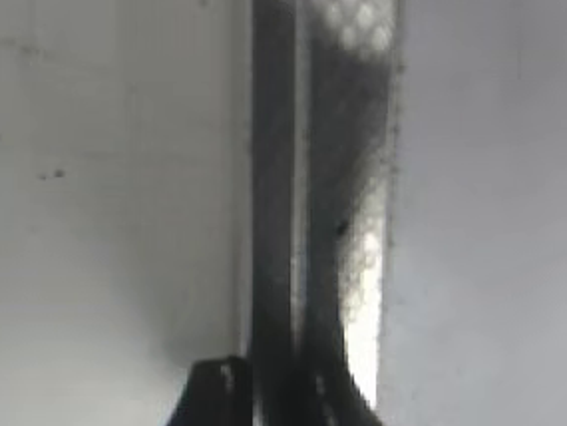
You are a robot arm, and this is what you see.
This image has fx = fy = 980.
- depth reading for the spot at pixel (114, 233): 4.7 inches
- the spot at pixel (174, 277) z distance from camera: 4.8 inches
- direct distance the spot at pixel (482, 251)–the spot at pixel (203, 58): 1.6 inches
- d(the spot at pixel (114, 233), the spot at pixel (110, 96)): 0.7 inches
- the spot at pixel (174, 277) → the spot at pixel (128, 96) length: 1.0 inches
- the spot at pixel (203, 58) distance from lens: 4.4 inches
